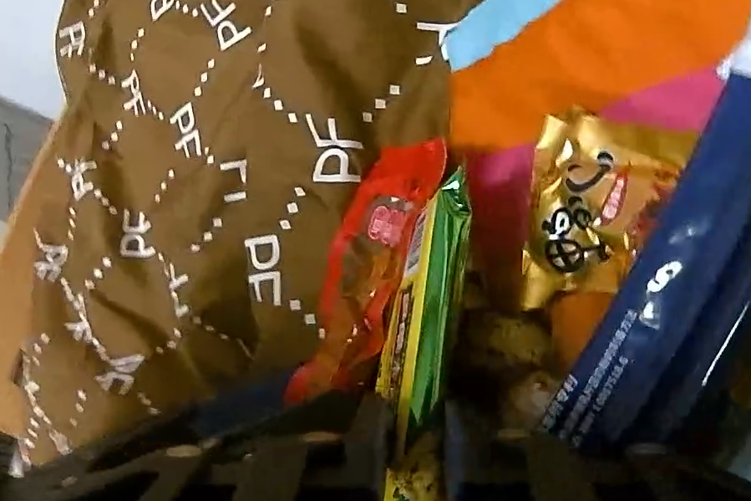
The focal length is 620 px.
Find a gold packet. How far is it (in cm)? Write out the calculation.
Location: (605, 179)
Endpoints: (585, 290), (620, 124)
Size in the image = sqrt((620 - 585)^2 + (290 - 124)^2) = 170 px
Actual size ≈ 4.8 cm
Depth = focal length * actual size / size in the image = 620 * 4.8 / 170 = 17.5 cm
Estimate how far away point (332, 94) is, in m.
0.259
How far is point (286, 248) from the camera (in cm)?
27.4
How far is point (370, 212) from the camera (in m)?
0.235
